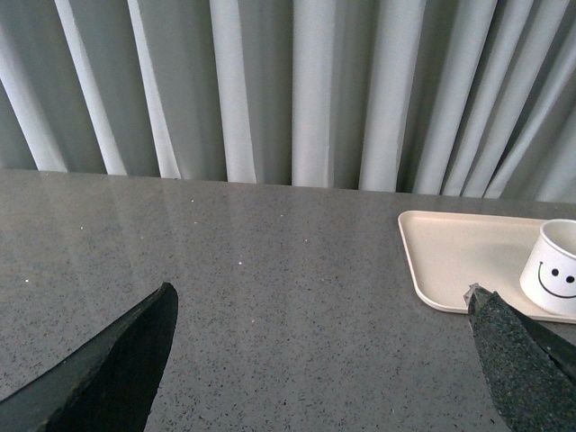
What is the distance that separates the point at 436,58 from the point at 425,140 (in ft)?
0.46

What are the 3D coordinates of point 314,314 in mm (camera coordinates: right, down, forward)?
(32, 108, 417)

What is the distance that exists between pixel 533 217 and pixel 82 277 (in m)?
0.71

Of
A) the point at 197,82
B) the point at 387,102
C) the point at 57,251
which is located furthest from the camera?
the point at 197,82

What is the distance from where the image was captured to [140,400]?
81 millimetres

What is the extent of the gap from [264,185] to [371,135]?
225 millimetres

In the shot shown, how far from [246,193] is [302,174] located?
11.7 centimetres

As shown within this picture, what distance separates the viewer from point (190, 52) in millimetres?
612

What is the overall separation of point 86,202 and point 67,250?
15.5 cm

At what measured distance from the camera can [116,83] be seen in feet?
2.12

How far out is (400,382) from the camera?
1.126 feet

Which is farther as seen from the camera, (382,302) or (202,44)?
(202,44)

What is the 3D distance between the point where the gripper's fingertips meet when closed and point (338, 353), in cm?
29.6

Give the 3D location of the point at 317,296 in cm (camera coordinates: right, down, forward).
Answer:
(3.7, 9.2, 44.2)

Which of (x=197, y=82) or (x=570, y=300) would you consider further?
(x=197, y=82)

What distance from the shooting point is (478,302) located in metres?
0.10

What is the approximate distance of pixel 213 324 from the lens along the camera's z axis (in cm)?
40.3

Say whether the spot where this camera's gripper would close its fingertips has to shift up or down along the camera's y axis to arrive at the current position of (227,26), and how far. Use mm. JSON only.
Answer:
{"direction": "up", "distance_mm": 321}

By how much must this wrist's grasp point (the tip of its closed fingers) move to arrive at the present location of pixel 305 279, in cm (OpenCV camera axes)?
(1.5, 5.4, 36.9)

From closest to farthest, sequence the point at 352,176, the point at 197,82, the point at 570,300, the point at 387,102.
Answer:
the point at 570,300 < the point at 387,102 < the point at 197,82 < the point at 352,176

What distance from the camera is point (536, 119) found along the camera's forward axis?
0.58 metres

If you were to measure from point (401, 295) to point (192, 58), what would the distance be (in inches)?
20.22

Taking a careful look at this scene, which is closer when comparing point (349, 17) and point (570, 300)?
point (570, 300)

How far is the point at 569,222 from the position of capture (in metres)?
0.43

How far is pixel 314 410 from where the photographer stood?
1.048ft

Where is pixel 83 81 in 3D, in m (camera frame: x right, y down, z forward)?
(-0.357, -0.245, 0.623)

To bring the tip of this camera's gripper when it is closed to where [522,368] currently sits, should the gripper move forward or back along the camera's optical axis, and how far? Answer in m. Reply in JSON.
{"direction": "back", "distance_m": 0.023}
